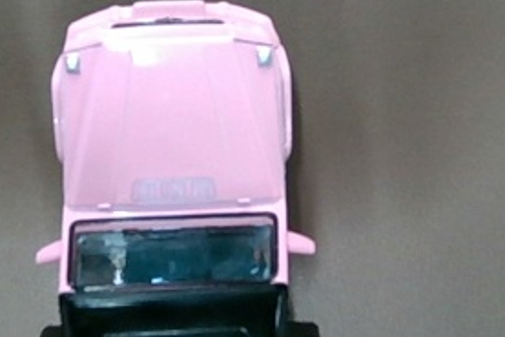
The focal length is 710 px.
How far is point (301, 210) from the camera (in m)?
0.175
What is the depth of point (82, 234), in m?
0.136
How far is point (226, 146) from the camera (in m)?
0.140
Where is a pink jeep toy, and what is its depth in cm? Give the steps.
Pixel: (170, 91)
Edges: (165, 2), (177, 284)
Size in pixels = √((177 - 165)² + (284 - 2)²) = 282 px
Real size ≈ 5.6 cm
Distance = focal length × real size / size in pixels = 710 × 5.6 / 282 = 14.1 cm
